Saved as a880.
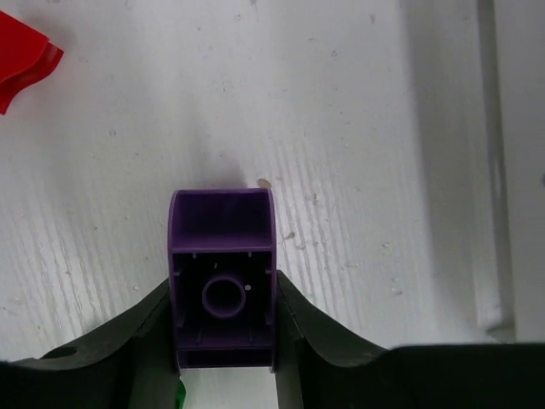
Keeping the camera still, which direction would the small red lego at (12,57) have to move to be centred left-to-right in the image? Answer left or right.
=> right
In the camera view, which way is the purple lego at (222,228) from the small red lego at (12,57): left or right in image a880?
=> right
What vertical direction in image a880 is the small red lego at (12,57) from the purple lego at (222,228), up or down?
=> up
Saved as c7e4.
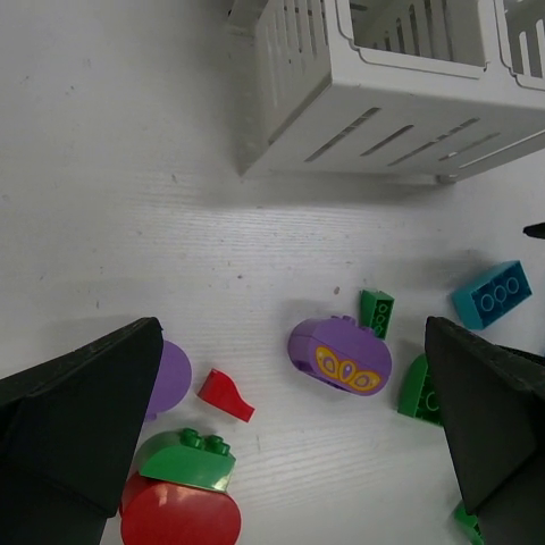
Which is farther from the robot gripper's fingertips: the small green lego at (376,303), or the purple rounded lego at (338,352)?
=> the small green lego
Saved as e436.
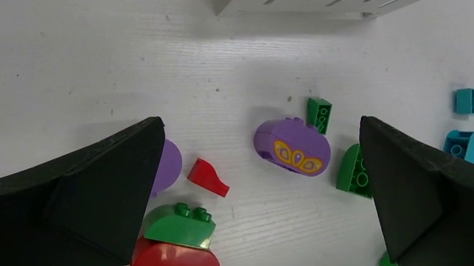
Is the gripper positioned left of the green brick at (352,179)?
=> yes
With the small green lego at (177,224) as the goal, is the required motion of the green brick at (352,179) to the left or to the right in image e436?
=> left
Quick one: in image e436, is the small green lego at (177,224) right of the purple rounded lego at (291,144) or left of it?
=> left
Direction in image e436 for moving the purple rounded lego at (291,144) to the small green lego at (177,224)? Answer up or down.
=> down
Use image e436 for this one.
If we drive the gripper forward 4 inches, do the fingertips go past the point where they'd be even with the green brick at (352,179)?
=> yes
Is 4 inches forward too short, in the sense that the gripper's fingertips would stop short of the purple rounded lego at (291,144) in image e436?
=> no
